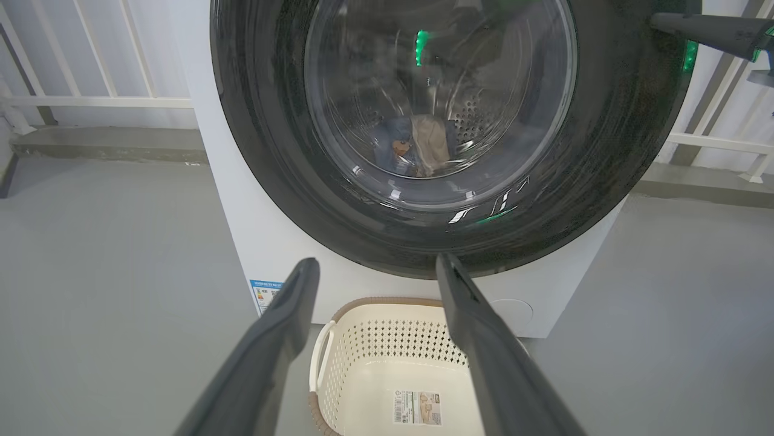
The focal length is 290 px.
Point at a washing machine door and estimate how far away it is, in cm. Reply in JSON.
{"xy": [604, 152], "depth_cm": 30.9}
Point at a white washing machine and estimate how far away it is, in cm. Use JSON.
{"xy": [256, 226], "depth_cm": 43.7}
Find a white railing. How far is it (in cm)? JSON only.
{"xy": [91, 99], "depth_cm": 99.5}
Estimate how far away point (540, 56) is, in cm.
29.7
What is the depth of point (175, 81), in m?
0.95
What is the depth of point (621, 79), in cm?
27.1
